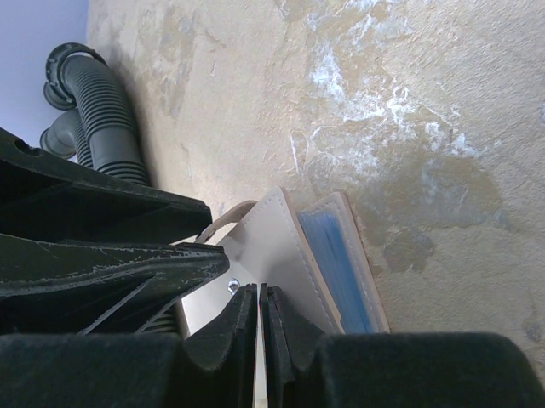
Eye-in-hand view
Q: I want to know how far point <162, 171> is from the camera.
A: 0.311 m
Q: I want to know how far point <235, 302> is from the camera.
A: 0.120 m
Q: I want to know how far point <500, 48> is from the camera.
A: 0.108 m
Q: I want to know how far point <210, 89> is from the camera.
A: 0.246 m
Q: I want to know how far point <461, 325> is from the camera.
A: 0.117 m
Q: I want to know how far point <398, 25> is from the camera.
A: 0.135 m
